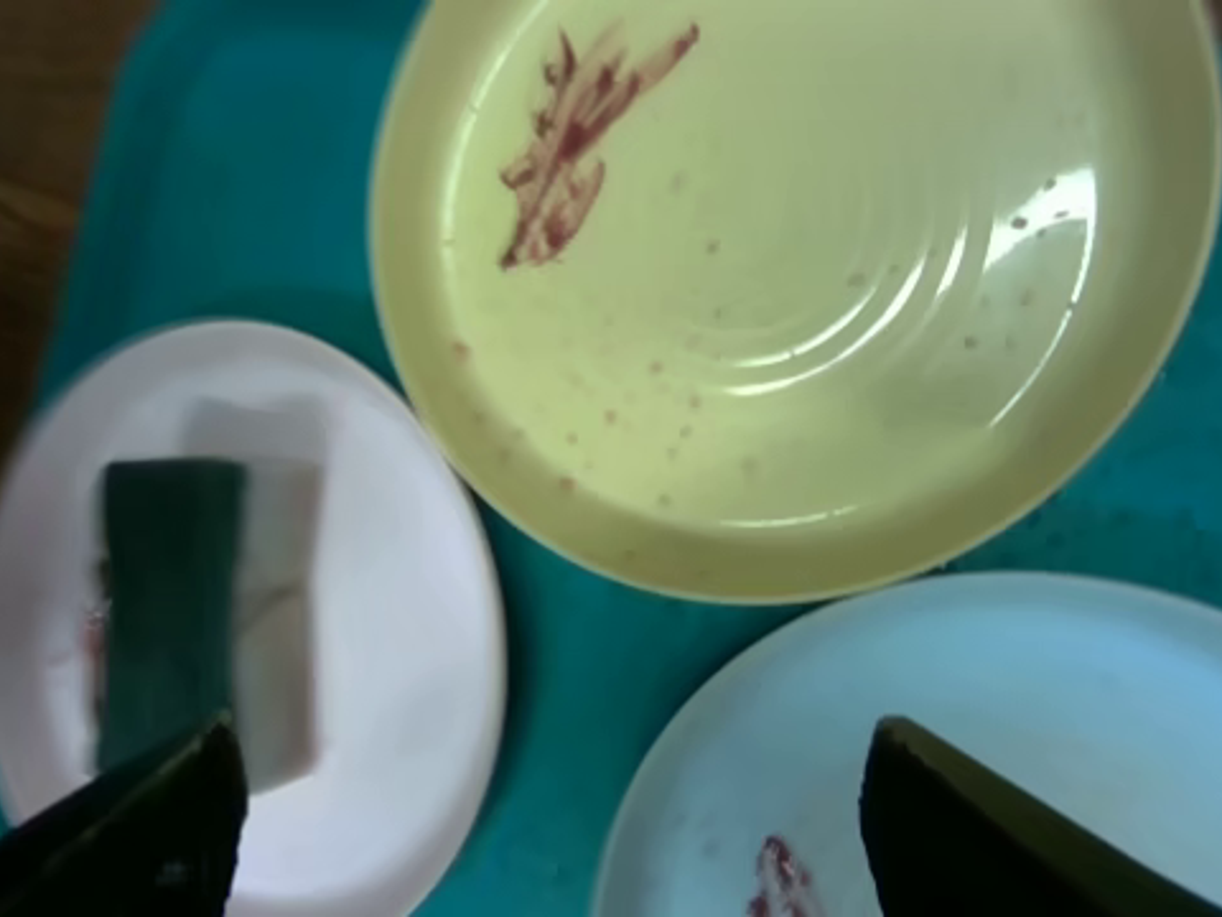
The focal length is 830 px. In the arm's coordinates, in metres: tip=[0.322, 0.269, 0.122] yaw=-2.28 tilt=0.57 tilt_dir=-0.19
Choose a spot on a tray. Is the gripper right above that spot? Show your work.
Tray: pixel (1215, 510)
Spot straight below the gripper: (699, 615)
Gap right in the image ≈ 0.114 m
Gap up in the image ≈ 0.028 m
Image right, in the arm's axes = (cos(yaw), sin(yaw)) = (cos(-2.28), sin(-2.28)) = (-0.651, -0.759)
Image up, in the arm's axes = (-sin(yaw), cos(yaw)) = (0.759, -0.651)
Move = gap right * image right + gap up * image up = 0.114 * (-0.651, -0.759) + 0.028 * (0.759, -0.651) = (-0.053, -0.105) m
Target = tip + move = (0.322, 0.269) + (-0.053, -0.105) = (0.269, 0.164) m
Distance to move = sqrt((-0.053)^2 + (-0.105)^2) = 0.118 m
Lined up (within 0.02 m)? 0.118 >= 0.02, so no
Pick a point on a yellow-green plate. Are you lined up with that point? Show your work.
Yellow-green plate: pixel (793, 238)
Spot straight below the gripper: (699, 615)
Gap right in the image ≈ 0.025 m
Gap up in the image ≈ 0.097 m
Image right, in the arm's axes = (cos(yaw), sin(yaw)) = (cos(-2.28), sin(-2.28)) = (-0.651, -0.759)
Image up, in the arm's axes = (-sin(yaw), cos(yaw)) = (0.759, -0.651)
Move = gap right * image right + gap up * image up = 0.025 * (-0.651, -0.759) + 0.097 * (0.759, -0.651) = (0.057, -0.082) m
Target = tip + move = (0.322, 0.269) + (0.057, -0.082) = (0.379, 0.187) m
Distance to move = sqrt(0.057^2 + (-0.082)^2) = 0.100 m
Lined up (within 0.02 m)? 0.100 >= 0.02, so no
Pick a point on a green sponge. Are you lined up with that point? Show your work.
Green sponge: pixel (176, 500)
Spot straight below the gripper: (699, 615)
Gap right in the image ≈ -0.140 m
Gap up in the image ≈ 0.030 m
Image right, in the arm's axes = (cos(yaw), sin(yaw)) = (cos(-2.28), sin(-2.28)) = (-0.651, -0.759)
Image up, in the arm's axes = (-sin(yaw), cos(yaw)) = (0.759, -0.651)
Move = gap right * image right + gap up * image up = -0.140 * (-0.651, -0.759) + 0.030 * (0.759, -0.651) = (0.114, 0.087) m
Target = tip + move = (0.322, 0.269) + (0.114, 0.087) = (0.436, 0.356) m
Distance to move = sqrt(0.114^2 + 0.087^2) = 0.143 m
Lined up (within 0.02 m)? 0.143 >= 0.02, so no
